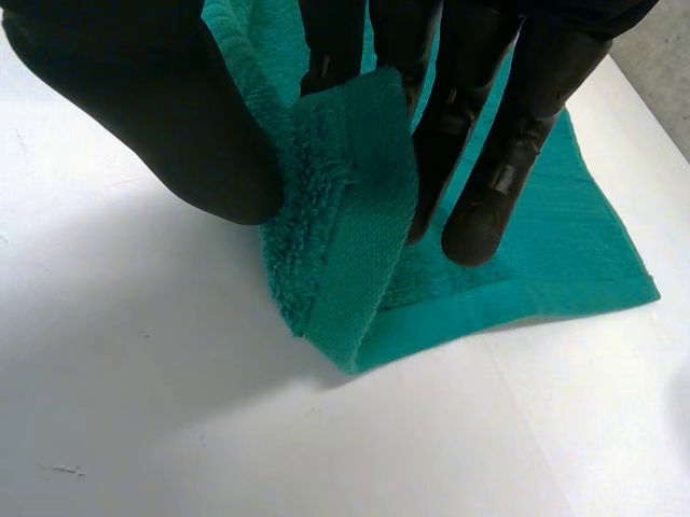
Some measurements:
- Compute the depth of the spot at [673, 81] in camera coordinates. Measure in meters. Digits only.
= 0.553
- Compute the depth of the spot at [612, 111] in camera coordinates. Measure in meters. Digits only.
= 0.489
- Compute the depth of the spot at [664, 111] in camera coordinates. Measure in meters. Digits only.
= 0.565
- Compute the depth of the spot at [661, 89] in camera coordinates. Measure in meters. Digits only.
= 0.564
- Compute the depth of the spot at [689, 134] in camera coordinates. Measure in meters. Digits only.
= 0.550
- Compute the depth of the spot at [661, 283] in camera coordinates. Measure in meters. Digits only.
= 0.341
